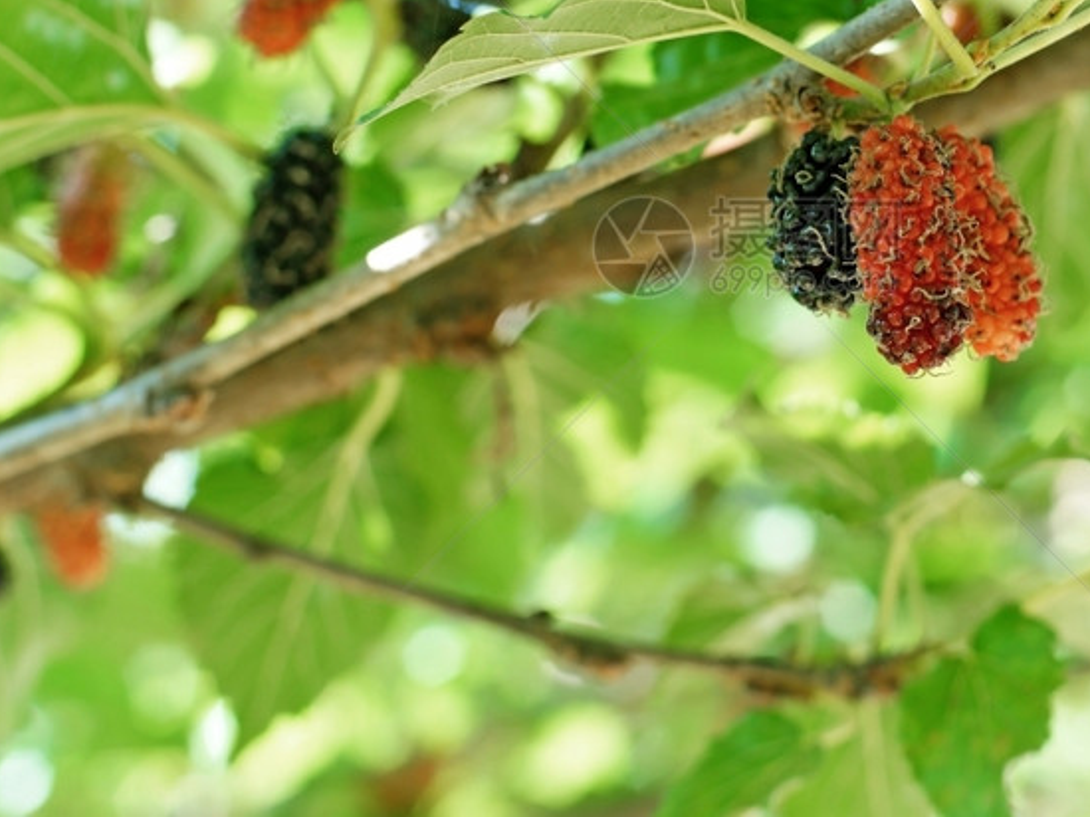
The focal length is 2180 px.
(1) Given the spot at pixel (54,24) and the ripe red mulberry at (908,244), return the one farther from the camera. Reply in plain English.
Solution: Given the spot at pixel (54,24) and the ripe red mulberry at (908,244), the farther one from the lens is the spot at pixel (54,24).
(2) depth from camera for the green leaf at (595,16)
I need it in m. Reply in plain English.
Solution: The depth of the green leaf at (595,16) is 0.222 meters.
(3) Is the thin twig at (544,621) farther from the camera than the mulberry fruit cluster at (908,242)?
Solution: yes
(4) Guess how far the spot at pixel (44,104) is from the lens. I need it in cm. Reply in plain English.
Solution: From the lens, the spot at pixel (44,104) is about 29.3 centimeters away.
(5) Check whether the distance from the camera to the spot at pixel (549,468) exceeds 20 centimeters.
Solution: yes
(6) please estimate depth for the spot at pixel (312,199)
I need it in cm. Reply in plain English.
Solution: The spot at pixel (312,199) has a depth from the camera of 29.1 centimeters.
